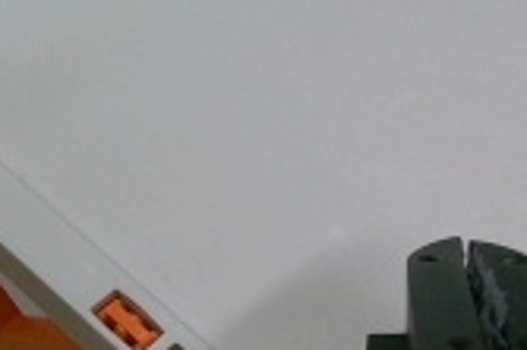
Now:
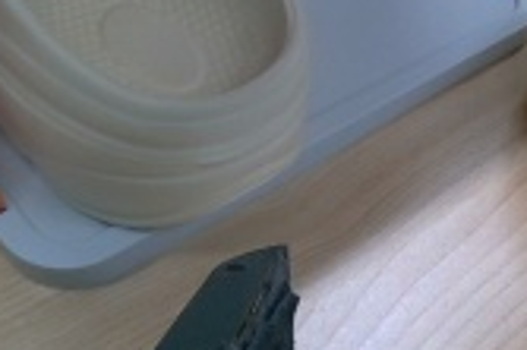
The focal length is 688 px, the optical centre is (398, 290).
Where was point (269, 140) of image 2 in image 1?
out of view
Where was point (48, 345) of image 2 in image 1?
out of view
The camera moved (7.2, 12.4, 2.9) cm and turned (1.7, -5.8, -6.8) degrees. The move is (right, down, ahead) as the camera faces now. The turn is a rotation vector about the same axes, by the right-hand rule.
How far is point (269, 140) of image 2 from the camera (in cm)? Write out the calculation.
Match in image 1: out of view, so can't triangulate
Depth by eye ≈ 19.5 cm
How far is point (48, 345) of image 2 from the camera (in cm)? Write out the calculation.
Match in image 1: out of view, so can't triangulate
Depth by eye ≈ 19.7 cm
